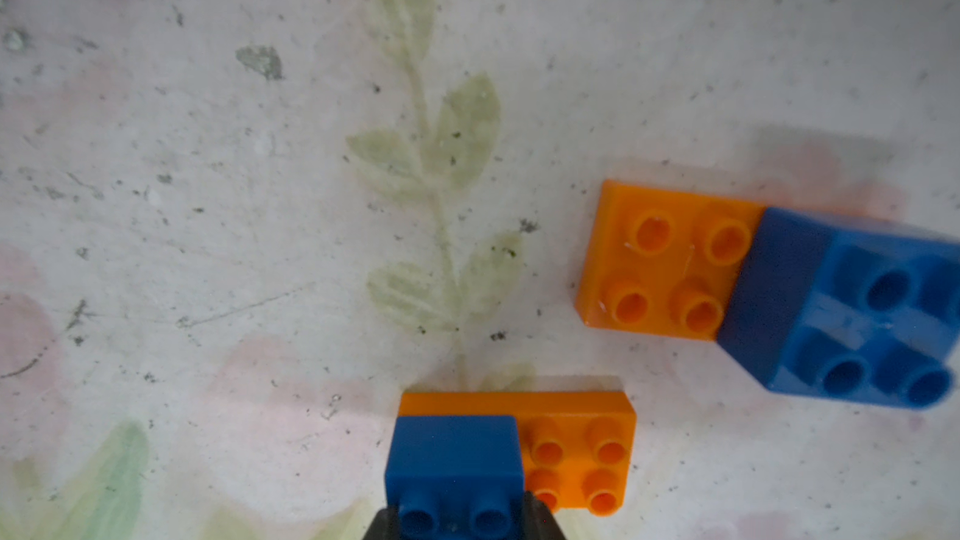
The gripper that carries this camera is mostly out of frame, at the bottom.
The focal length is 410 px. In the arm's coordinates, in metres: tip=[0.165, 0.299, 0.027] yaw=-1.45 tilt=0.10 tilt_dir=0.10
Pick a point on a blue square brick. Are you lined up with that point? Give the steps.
Blue square brick: pixel (455, 460)
Spot straight below the gripper: (458, 525)
Error right in the picture ~ 0.000 m
Error up in the picture ~ 0.015 m
Picture right, in the arm's axes = (cos(yaw), sin(yaw)) = (cos(-1.45), sin(-1.45)) = (0.121, -0.993)
Picture up, in the arm's axes = (-sin(yaw), cos(yaw)) = (0.993, 0.121)
Move = error right * picture right + error up * picture up = 0.000 * (0.121, -0.993) + 0.015 * (0.993, 0.121) = (0.015, 0.002) m
Target = tip + move = (0.165, 0.299) + (0.015, 0.002) = (0.180, 0.301) m
Length of the move = sqrt(0.015**2 + 0.002**2) = 0.015 m
Lined up (within 0.02 m)? 0.015 < 0.02, so yes
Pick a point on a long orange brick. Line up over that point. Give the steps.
Long orange brick: pixel (573, 453)
Spot straight below the gripper: (458, 525)
Error right in the picture ~ 0.031 m
Error up in the picture ~ 0.004 m
Picture right, in the arm's axes = (cos(yaw), sin(yaw)) = (cos(-1.45), sin(-1.45)) = (0.121, -0.993)
Picture up, in the arm's axes = (-sin(yaw), cos(yaw)) = (0.993, 0.121)
Move = error right * picture right + error up * picture up = 0.031 * (0.121, -0.993) + 0.004 * (0.993, 0.121) = (0.008, -0.030) m
Target = tip + move = (0.165, 0.299) + (0.008, -0.030) = (0.173, 0.269) m
Length of the move = sqrt(0.008**2 + (-0.030)**2) = 0.031 m
Lined up already (within 0.02 m)? 0.031 >= 0.02, so no
